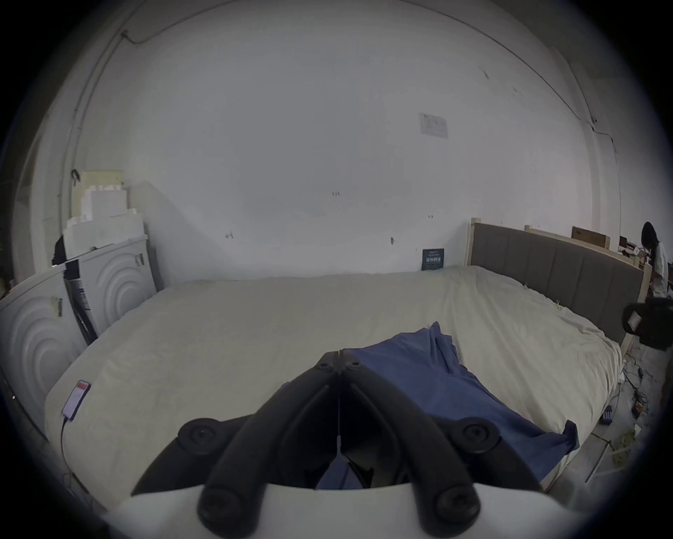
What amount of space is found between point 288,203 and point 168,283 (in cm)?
104.4

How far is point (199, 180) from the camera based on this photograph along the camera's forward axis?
37.33 inches

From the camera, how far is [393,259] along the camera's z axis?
1.219m

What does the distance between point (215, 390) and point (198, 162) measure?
48.65 inches

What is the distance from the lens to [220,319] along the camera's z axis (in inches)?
25.12

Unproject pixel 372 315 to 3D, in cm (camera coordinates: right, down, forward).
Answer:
(12.3, 15.5, 66.9)

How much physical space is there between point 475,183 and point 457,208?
26.2 centimetres

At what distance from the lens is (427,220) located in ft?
3.836

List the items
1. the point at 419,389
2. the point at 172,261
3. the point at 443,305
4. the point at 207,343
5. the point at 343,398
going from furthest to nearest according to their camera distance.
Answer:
1. the point at 172,261
2. the point at 443,305
3. the point at 207,343
4. the point at 419,389
5. the point at 343,398

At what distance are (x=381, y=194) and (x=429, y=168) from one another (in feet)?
1.254

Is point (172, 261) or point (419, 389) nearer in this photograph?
point (419, 389)

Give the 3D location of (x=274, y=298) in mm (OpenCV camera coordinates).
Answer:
(-266, 121, 818)

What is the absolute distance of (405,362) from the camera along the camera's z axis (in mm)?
426

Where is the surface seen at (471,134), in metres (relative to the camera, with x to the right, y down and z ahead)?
(0.983, -0.995, 1.011)

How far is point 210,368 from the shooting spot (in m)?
0.402

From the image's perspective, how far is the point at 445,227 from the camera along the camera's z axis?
1195 mm

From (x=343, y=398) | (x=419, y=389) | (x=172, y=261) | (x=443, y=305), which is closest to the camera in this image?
(x=343, y=398)

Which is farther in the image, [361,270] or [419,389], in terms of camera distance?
[361,270]

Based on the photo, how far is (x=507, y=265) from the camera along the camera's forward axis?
2.735 feet

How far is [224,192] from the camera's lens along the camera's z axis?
0.995 metres

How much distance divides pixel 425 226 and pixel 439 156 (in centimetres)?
49.3

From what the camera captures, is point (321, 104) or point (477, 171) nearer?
point (321, 104)

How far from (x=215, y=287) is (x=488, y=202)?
1.913m
